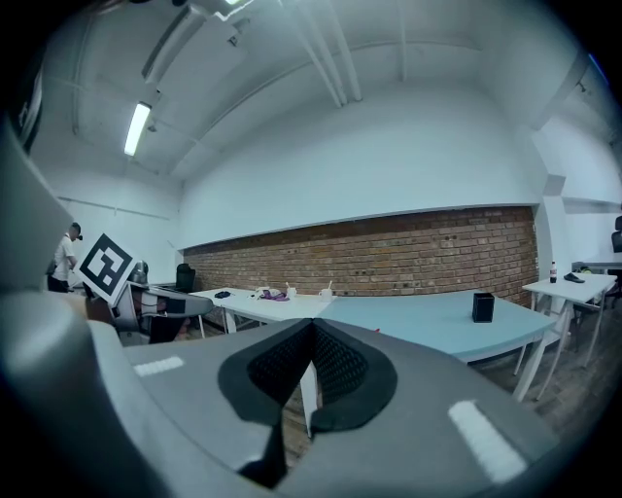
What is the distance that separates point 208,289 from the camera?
209.6 cm

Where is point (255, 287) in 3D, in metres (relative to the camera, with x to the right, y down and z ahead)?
(-0.681, 0.466, 1.645)

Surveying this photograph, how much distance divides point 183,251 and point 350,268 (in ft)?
11.506

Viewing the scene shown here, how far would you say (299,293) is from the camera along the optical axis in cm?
140.1

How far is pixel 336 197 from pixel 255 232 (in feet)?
3.042

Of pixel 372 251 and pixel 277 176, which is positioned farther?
pixel 277 176

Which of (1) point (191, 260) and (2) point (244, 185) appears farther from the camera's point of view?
(1) point (191, 260)

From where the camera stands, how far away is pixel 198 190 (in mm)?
2240

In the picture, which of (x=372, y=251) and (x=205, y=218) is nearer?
(x=372, y=251)

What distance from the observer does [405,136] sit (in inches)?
37.35

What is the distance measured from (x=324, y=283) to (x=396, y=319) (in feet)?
2.426

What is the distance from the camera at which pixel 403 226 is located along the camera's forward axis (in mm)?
1066

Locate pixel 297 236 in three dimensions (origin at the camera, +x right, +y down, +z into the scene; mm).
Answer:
(-147, -111, 1452)

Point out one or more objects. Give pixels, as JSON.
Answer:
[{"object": "pen holder", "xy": [483, 307]}]

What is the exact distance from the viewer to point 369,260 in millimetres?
1163

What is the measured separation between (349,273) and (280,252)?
74.1 centimetres

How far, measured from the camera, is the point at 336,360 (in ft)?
0.247

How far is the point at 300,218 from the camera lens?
130.4 cm
